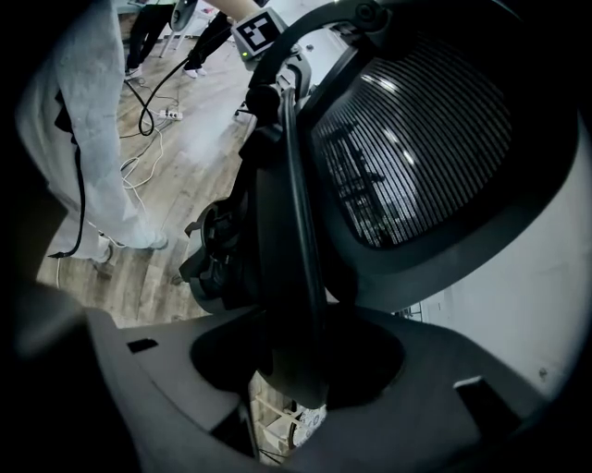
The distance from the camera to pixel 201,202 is 0.89 m.
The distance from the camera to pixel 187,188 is 0.83 m.
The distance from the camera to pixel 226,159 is 1.16 m.
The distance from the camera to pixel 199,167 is 0.94 m.
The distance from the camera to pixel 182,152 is 0.83 m.
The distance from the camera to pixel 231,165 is 1.20 m.
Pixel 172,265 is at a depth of 0.65 m.
